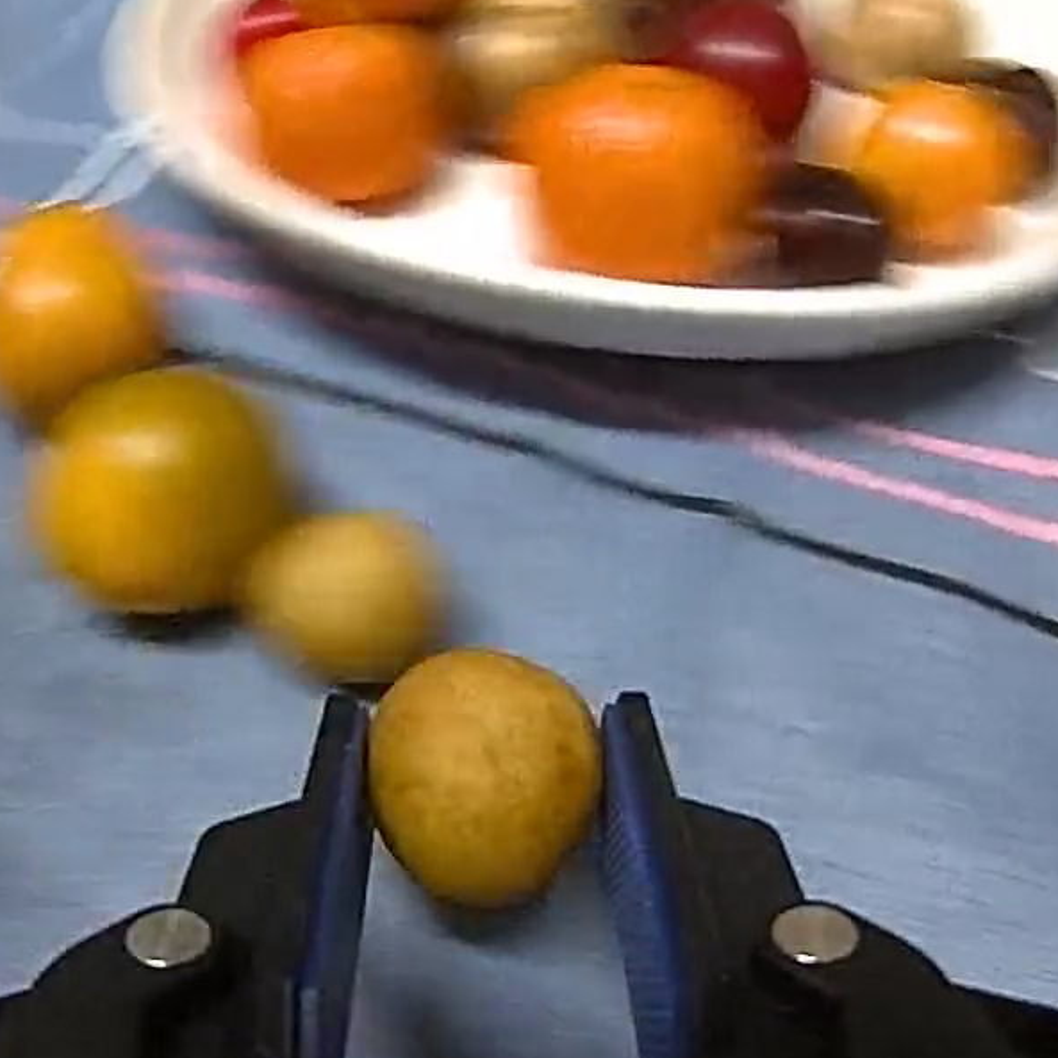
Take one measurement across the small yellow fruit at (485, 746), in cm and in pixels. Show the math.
Physical span ≈ 2.8 cm
Edge pixels: (485, 650), (485, 910)
Apparent span = 910 - 650 = 260 px
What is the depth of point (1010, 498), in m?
0.176
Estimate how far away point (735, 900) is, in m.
0.084
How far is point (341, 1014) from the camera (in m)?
0.083
